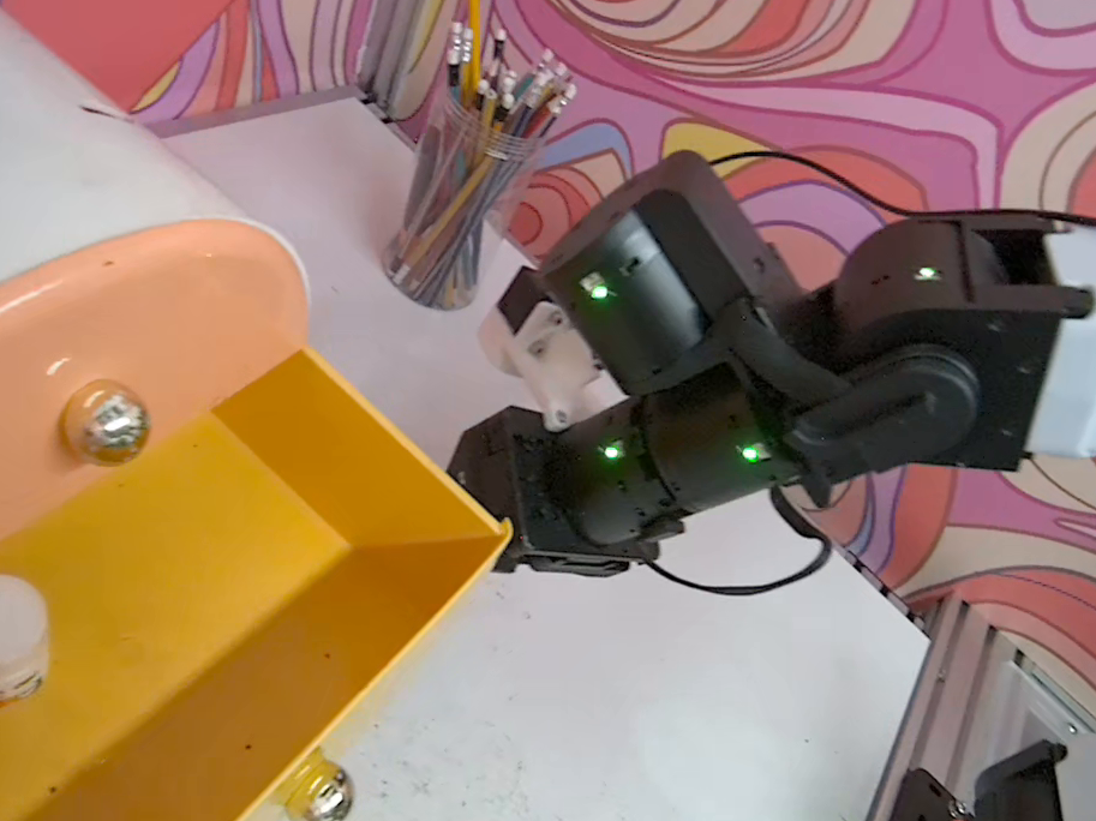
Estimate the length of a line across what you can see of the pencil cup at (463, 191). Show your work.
Real size ≈ 14.5 cm
Opposite edges: (426, 305), (487, 119)
Size in the image = √((487 - 426)² + (305 - 119)²) = 196 px
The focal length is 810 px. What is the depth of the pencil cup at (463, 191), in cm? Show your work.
Distance from the camera = focal length × real size / size in the image = 810 × 14.5 / 196 = 59.9 cm
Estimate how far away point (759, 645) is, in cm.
58.7
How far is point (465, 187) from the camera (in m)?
0.58
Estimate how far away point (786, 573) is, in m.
0.65
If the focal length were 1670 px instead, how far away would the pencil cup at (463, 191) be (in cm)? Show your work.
Distance from the camera = focal length × real size / size in the image = 1670 × 14.5 / 196 = 123.5 cm
